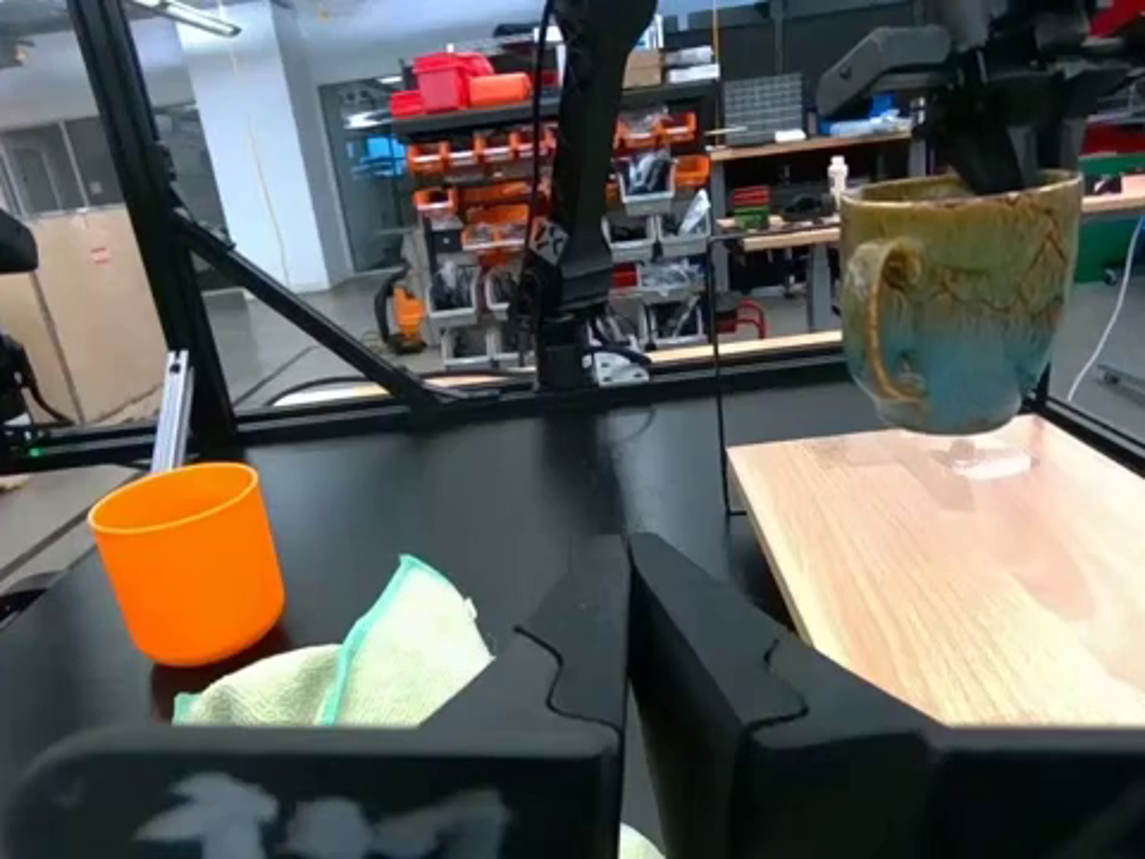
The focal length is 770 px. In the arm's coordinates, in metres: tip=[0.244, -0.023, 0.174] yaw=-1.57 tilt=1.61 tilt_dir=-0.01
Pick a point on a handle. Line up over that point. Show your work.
Handle: at (869, 292)
Going straight down, the gripper lands: below the picture
Error right in the picture ≈ 0.135 m
Error up in the picture ≈ 0.253 m
Picture right, in the arm's axes = (cos(yaw), sin(yaw)) = (cos(-1.57), sin(-1.57)) = (0.001, -1.000)
Picture up, in the arm's axes = (-sin(yaw), cos(yaw)) = (1.000, 0.001)
Move = error right * picture right + error up * picture up = 0.135 * (0.001, -1.000) + 0.253 * (1.000, 0.001) = (0.253, -0.135) m
New position = tip + move = (0.244, -0.023) + (0.253, -0.135) = (0.497, -0.158) m
Distance to move = sqrt(0.253^2 + (-0.135)^2) = 0.287 m
Lined up already (within 0.02 m)? 0.287 >= 0.02, so no
